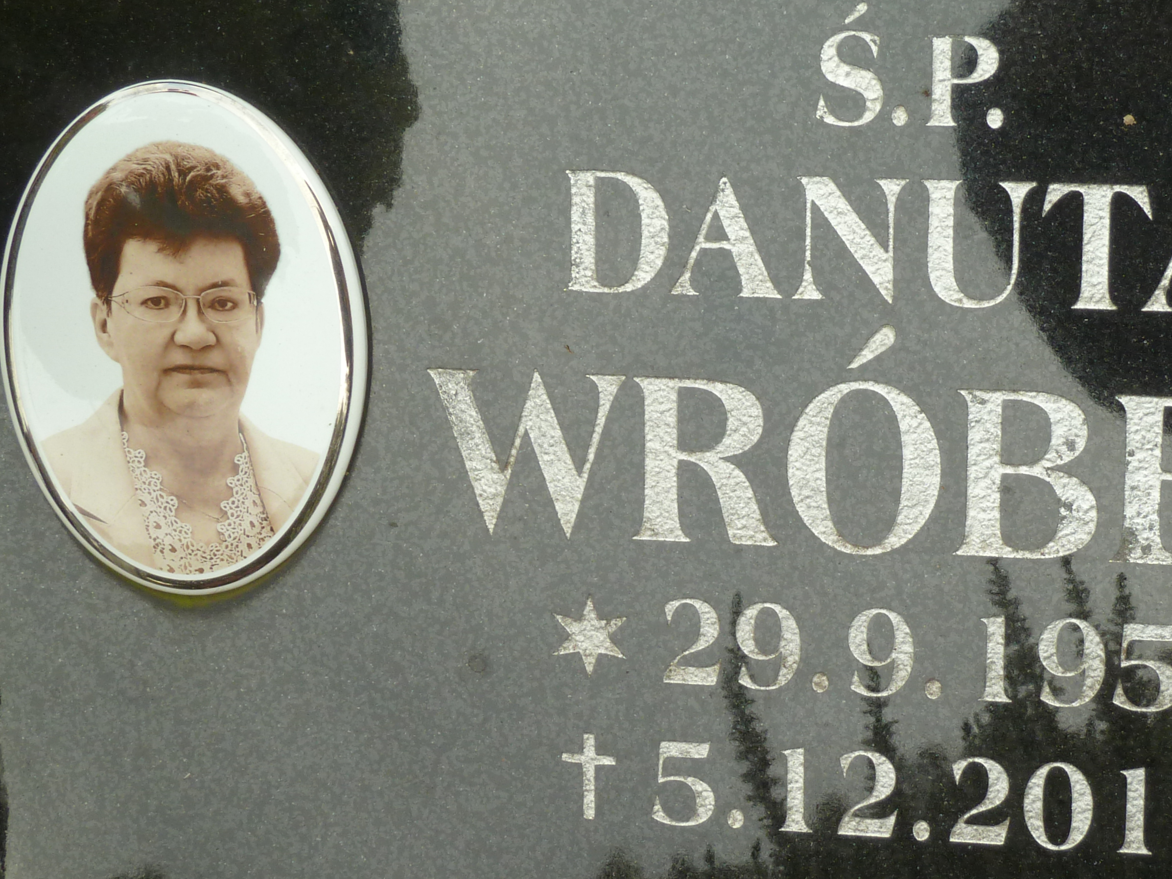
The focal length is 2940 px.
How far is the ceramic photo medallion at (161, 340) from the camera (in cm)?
67.5
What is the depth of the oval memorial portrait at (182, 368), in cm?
67.5
